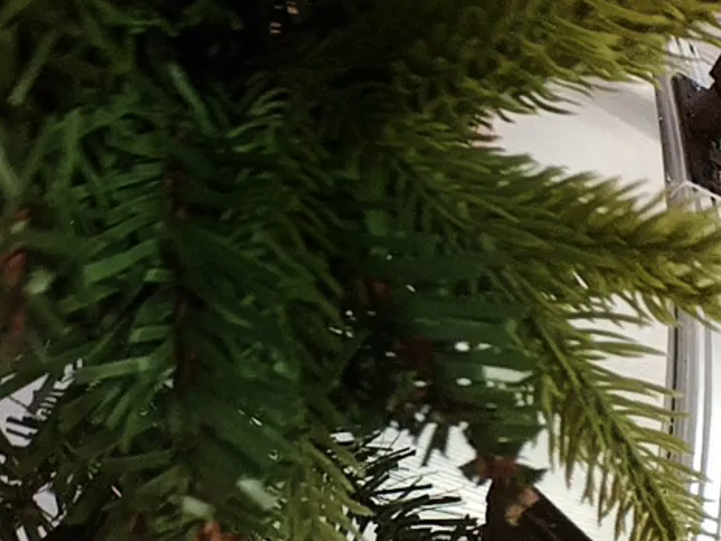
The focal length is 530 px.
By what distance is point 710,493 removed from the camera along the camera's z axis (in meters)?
0.356

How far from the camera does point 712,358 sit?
41.6cm

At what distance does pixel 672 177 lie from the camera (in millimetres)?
525

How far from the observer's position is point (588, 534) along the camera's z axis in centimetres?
33.6

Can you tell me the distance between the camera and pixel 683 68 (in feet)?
2.036

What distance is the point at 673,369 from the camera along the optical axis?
0.415 meters

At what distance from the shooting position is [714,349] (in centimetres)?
42.1

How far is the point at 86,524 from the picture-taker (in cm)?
6.9

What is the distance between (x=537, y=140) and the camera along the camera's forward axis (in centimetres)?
49.7
